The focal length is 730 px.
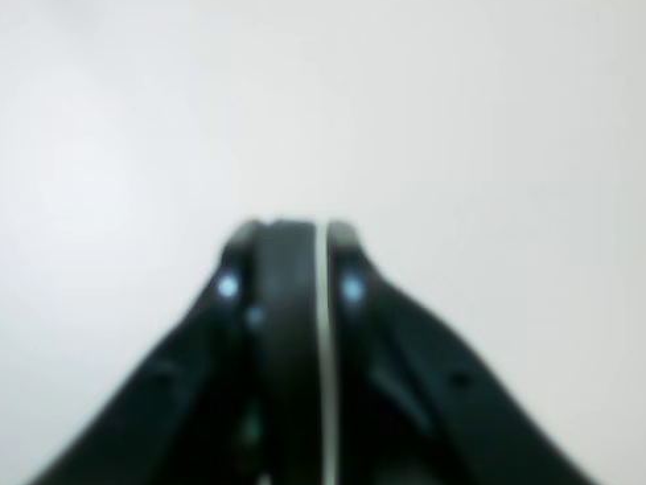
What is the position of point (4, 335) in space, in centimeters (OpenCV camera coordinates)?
(-11.9, 3.5, 26.8)

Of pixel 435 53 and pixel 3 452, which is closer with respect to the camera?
pixel 3 452

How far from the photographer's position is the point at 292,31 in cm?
35.0

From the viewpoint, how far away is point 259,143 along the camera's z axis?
324 mm

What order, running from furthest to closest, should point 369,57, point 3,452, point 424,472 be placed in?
point 369,57
point 3,452
point 424,472

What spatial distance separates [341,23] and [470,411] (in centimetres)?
30.8

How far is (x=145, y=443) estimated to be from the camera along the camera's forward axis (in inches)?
2.90

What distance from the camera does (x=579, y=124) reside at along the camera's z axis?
14.70 inches

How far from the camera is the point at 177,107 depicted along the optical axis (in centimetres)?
32.1

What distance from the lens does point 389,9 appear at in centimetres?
37.0

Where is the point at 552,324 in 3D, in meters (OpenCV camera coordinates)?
(0.104, 0.038, 0.327)

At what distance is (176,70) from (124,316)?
0.11 metres

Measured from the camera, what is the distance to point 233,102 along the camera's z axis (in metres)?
0.33

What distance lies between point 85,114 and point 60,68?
24 millimetres

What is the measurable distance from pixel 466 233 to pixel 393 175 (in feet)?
0.14

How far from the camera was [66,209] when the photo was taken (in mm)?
291

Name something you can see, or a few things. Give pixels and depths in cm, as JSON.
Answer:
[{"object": "bare white table", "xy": [527, 173], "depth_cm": 35.4}]

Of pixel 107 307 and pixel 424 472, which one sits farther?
pixel 107 307
